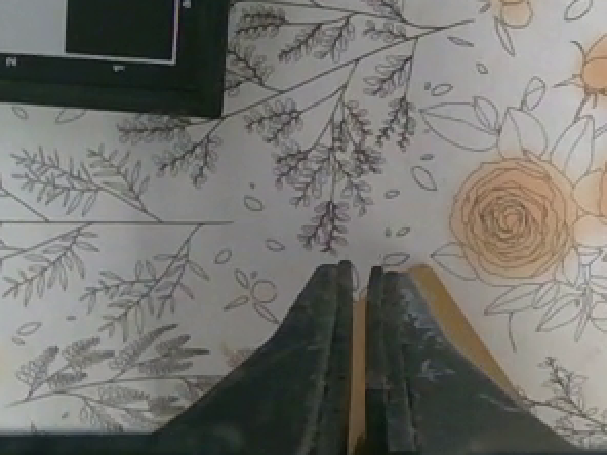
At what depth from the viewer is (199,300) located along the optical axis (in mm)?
302

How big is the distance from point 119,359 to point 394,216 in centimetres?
10.8

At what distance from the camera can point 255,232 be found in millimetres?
295

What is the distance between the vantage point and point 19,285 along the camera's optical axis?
31.6cm

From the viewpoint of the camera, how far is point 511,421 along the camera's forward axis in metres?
0.082

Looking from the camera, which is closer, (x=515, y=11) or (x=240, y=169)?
(x=515, y=11)

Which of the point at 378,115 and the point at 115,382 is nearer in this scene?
the point at 378,115

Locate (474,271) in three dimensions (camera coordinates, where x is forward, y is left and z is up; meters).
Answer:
(0.280, -0.055, -0.014)

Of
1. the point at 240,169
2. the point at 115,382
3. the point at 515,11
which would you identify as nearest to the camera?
the point at 515,11

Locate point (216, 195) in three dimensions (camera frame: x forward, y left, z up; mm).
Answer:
(296, 28, 11)

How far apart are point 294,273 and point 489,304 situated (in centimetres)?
6.4

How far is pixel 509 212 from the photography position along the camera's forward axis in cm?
27.5

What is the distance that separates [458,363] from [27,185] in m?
0.241

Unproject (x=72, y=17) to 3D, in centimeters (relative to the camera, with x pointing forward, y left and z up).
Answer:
(27.6, 7.0, 6.5)

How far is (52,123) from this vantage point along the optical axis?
305 mm

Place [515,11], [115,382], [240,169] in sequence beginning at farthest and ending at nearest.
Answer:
[115,382], [240,169], [515,11]

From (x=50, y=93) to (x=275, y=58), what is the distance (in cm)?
7.1

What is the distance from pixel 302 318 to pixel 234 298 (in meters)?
0.186

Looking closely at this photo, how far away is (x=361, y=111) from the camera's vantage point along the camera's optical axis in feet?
0.922

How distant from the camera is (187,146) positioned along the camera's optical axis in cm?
29.5

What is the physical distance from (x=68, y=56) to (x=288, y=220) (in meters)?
0.086

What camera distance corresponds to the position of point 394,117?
27.9 cm
